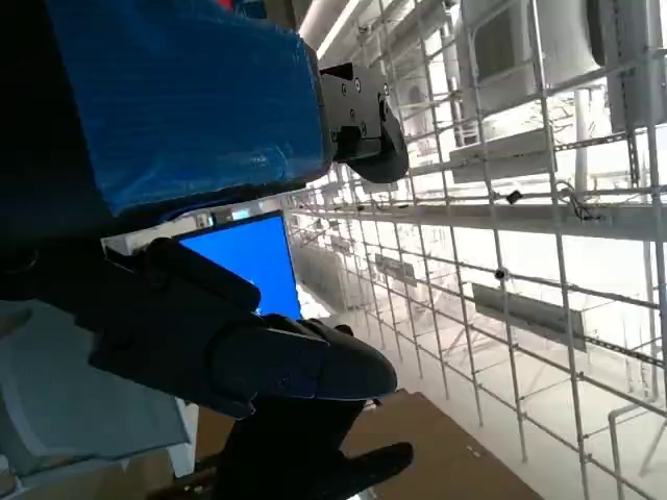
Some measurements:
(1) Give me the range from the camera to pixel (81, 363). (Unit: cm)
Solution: 94.6 centimeters
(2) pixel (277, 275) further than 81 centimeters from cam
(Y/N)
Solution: Y
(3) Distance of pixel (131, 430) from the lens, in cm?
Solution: 96.8 centimeters
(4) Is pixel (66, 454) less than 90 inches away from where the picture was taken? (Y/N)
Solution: Y
